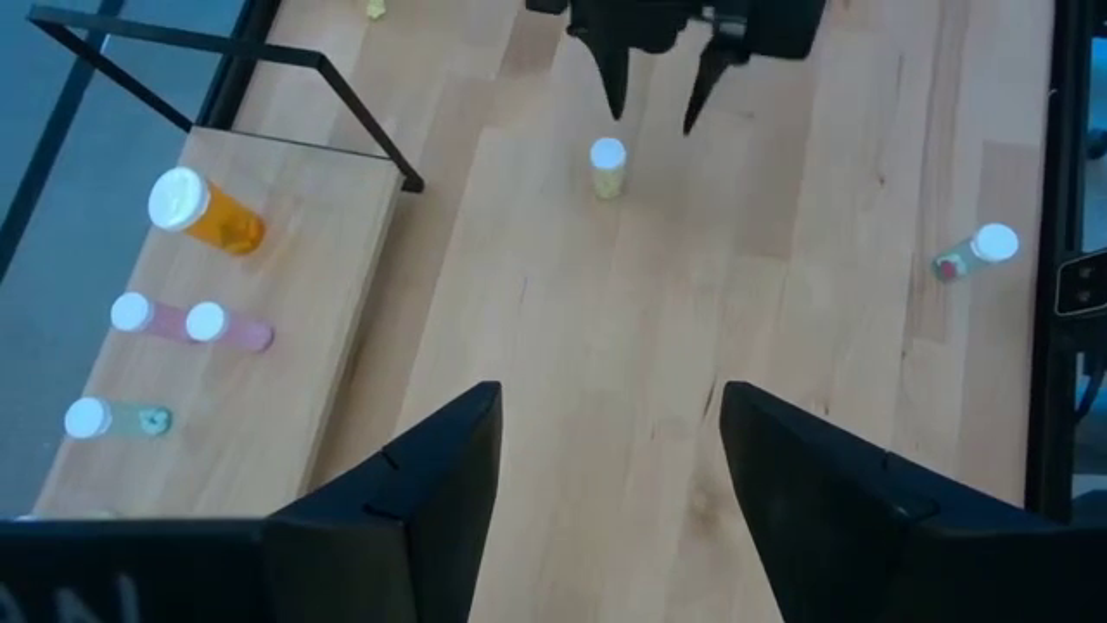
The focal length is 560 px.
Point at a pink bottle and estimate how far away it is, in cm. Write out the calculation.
Pixel: (217, 326)
Edge pixels: (187, 315), (271, 343)
Size in the image = sqrt((271 - 187)^2 + (343 - 315)^2) = 89 px
True size: about 6.4 cm
Distance = focal length * true size / size in the image = 560 * 6.4 / 89 = 40.3 cm
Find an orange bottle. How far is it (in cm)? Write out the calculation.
Pixel: (194, 208)
Edge pixels: (195, 237), (219, 189)
Size in the image = sqrt((219 - 195)^2 + (237 - 189)^2) = 54 px
True size: about 3.8 cm
Distance = focal length * true size / size in the image = 560 * 3.8 / 54 = 39.4 cm
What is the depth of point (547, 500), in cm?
43.0
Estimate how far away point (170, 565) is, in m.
0.04
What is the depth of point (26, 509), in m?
1.30
